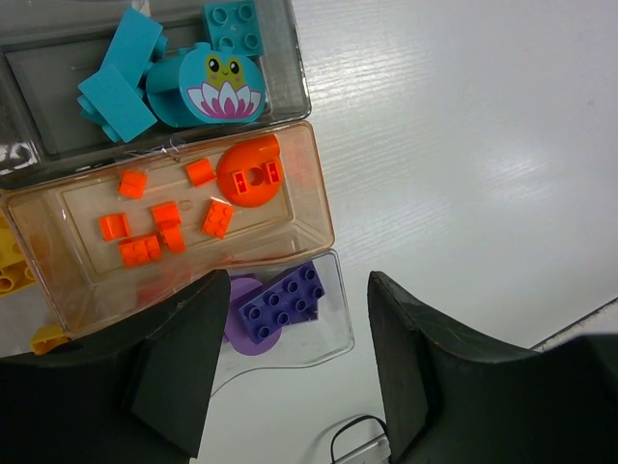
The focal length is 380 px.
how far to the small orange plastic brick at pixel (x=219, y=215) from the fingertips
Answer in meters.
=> The small orange plastic brick at pixel (x=219, y=215) is 0.130 meters away.
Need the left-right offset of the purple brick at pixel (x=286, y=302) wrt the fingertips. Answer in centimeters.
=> Approximately 1.2 centimeters to the left.
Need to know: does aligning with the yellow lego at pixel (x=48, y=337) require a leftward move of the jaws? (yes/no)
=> Yes.
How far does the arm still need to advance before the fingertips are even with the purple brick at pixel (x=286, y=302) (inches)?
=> About 1.9 inches, forward only.
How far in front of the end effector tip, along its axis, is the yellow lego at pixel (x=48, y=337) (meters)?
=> I'd say 0.015 meters.
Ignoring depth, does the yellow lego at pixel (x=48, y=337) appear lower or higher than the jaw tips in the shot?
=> In the shot, the yellow lego at pixel (x=48, y=337) appears lower than the jaw tips.
